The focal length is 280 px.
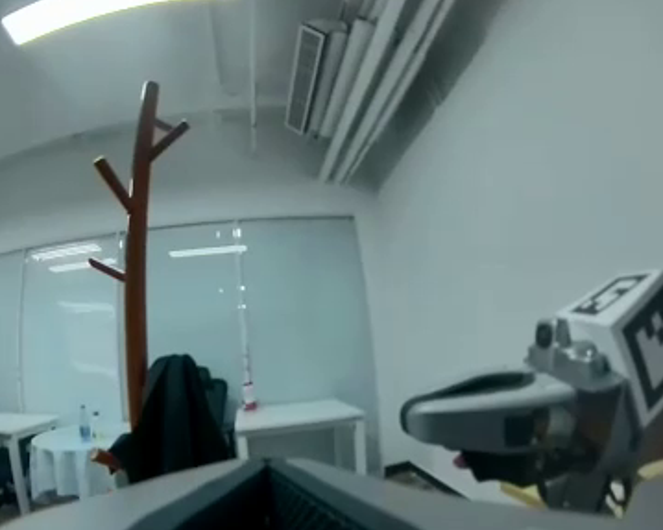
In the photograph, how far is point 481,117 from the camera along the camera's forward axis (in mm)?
1679

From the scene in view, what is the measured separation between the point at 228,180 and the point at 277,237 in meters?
0.75

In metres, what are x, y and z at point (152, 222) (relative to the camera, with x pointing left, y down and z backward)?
(1.574, -0.453, -2.217)

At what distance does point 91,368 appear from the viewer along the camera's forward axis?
1668 mm

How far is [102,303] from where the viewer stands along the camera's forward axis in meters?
1.87

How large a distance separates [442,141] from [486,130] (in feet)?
1.43

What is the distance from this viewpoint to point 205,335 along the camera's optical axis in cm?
206.5

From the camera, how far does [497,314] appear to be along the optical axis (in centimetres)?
160.0

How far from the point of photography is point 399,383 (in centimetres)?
243.2

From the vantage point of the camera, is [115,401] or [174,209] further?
[174,209]

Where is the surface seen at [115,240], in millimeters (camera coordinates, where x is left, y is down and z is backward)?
(1904, -310, -2073)

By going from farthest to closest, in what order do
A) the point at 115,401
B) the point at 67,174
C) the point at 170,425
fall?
the point at 67,174 → the point at 115,401 → the point at 170,425

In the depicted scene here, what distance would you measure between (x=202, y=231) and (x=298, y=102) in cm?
133.2

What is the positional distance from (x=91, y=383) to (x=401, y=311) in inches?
110.94

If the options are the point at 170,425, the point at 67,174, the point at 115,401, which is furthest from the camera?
the point at 67,174

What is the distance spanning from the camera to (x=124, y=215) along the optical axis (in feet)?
7.09

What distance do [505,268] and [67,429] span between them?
305.9cm

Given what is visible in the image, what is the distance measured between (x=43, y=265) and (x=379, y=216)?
131.90 inches

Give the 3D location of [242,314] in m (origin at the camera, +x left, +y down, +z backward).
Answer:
(0.730, 0.404, -2.215)

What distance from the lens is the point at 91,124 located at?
1.98 metres

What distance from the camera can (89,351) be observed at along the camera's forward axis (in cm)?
170.7

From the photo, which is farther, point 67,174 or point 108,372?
point 67,174
